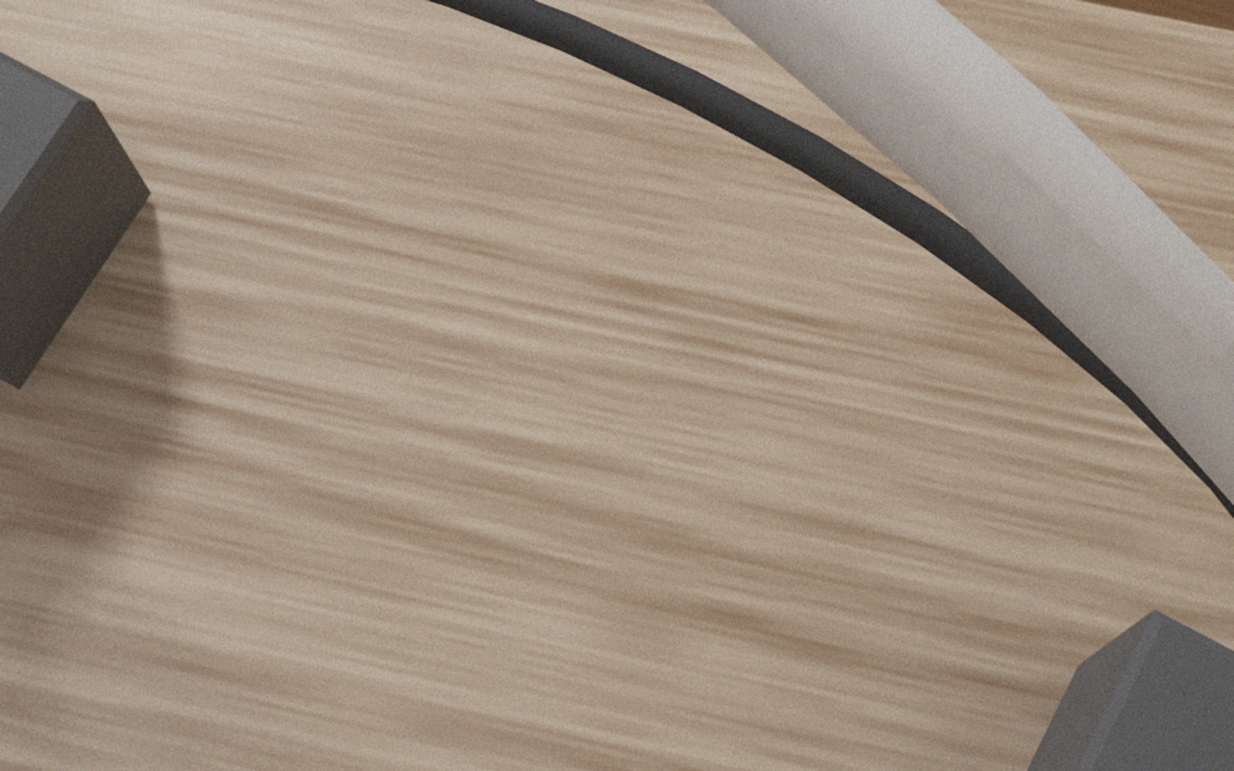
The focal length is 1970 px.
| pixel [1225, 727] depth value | 34.3 centimetres |
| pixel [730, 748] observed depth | 40.9 centimetres |
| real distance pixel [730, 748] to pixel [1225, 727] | 10.7 centimetres |
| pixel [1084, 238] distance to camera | 15.5 centimetres |
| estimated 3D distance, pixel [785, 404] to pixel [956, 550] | 4.9 centimetres |
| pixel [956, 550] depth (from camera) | 42.1 centimetres |
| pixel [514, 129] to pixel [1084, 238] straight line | 30.6 centimetres |
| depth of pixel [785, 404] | 43.1 centimetres |
